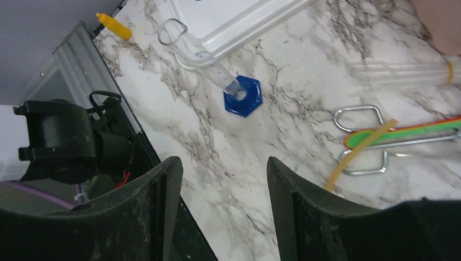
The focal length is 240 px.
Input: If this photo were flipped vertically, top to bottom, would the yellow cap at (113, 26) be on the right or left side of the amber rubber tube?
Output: left
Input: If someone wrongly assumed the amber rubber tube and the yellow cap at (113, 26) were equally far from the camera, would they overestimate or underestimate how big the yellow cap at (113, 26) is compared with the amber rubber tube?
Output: underestimate
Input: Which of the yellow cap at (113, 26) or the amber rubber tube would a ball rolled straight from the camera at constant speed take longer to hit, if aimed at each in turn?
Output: the yellow cap
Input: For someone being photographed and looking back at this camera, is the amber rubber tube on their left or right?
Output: left
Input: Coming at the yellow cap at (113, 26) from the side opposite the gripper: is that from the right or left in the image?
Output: left
